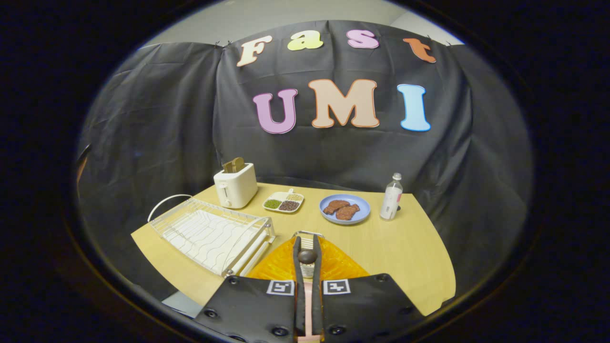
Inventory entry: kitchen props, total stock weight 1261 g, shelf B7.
Q: Tell me which of the spot located at (333, 264) and point (315, 101) sits nearer to the lens.
A: the spot located at (333, 264)
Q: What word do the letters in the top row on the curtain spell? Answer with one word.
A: Fast
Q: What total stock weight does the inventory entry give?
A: The total stock weight is 1261 g.
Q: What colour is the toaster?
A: The toaster is white.
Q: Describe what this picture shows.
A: A gripper points at a wooden table with a toaster, a wire rack, a small divided tray, a plate of brown food and a bottle, in front of a black curtain with colourful letters reading "Fast UMI".
